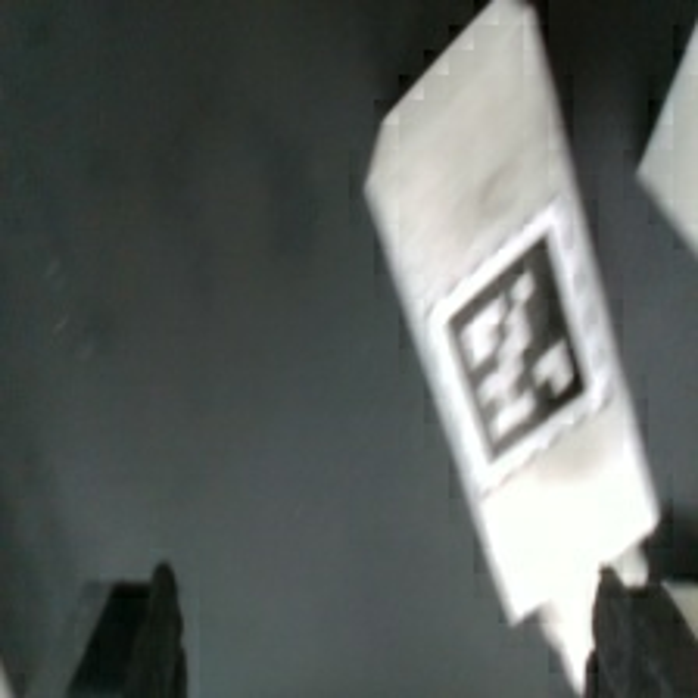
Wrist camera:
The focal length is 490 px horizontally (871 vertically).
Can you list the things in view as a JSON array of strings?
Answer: ["long white piece with a square black-and-white marker", "partly visible white piece at the right edge", "dark gripper fingers", "dark grey surface"]
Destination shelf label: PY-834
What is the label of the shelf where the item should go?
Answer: PY-834
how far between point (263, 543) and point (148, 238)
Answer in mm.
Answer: They're about 60 mm apart.
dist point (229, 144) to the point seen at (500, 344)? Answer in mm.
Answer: approx 72 mm
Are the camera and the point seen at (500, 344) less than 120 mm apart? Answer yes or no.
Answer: yes
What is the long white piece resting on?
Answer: A dark grey surface
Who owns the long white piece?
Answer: Can't tell from the photo
